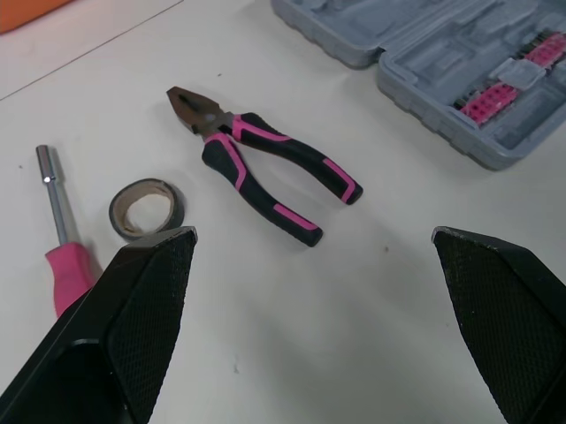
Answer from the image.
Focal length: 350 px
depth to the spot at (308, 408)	16.7 centimeters
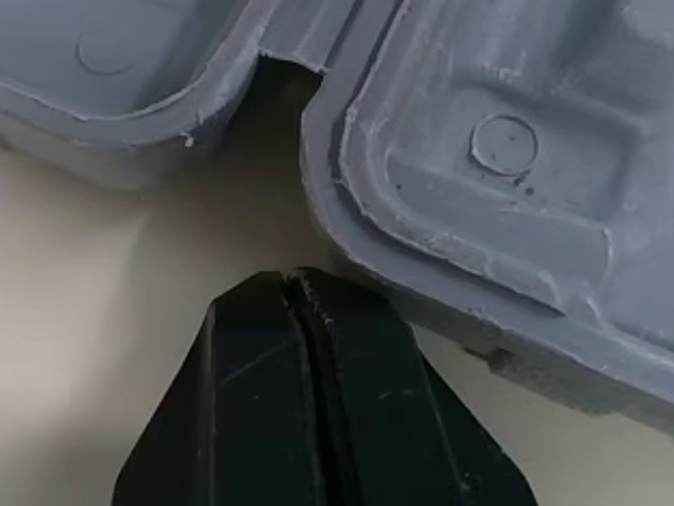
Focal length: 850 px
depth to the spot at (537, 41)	10.1 centimeters
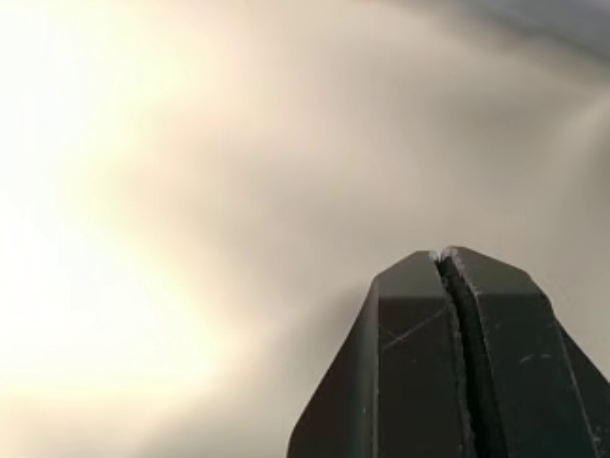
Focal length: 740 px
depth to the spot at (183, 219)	12.3 centimeters
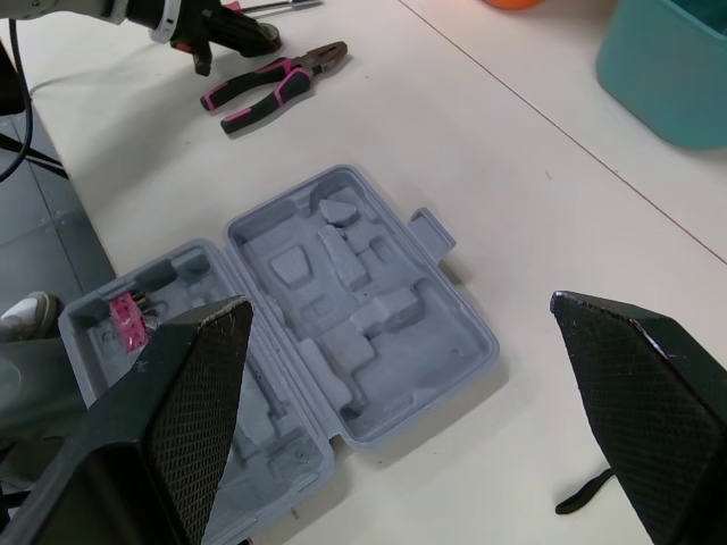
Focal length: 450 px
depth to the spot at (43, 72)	46.8 centimeters
